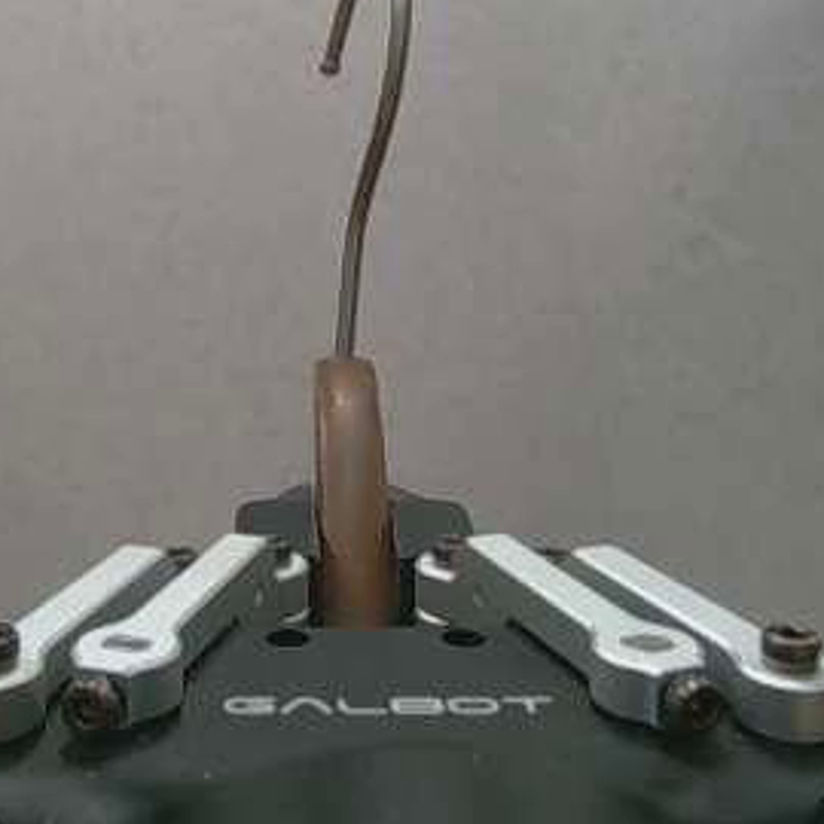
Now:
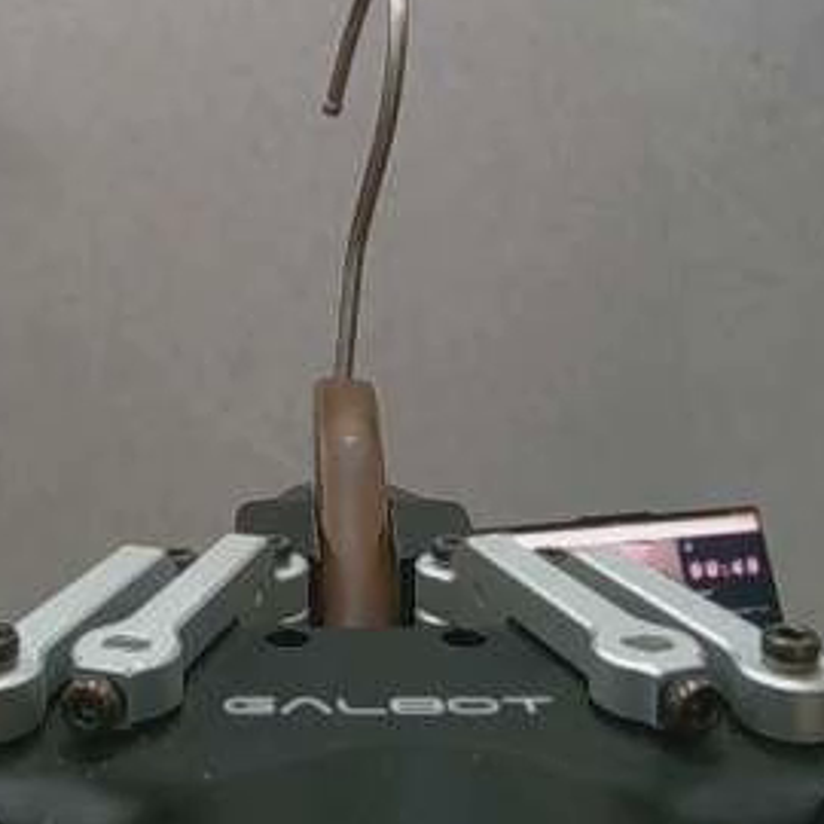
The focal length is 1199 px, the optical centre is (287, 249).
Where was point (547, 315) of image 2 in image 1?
[472, 453]
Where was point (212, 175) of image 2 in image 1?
[122, 299]
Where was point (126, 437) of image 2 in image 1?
[18, 582]
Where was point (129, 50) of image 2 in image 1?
[40, 168]
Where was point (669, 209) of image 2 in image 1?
[596, 343]
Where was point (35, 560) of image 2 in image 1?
out of view
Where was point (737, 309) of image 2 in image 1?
[666, 449]
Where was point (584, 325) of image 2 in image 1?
[510, 463]
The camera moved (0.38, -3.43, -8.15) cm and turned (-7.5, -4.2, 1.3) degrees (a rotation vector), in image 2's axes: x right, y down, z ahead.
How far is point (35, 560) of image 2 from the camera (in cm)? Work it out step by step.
In image 1: out of view, so can't triangulate
Depth ~ 165.0 cm
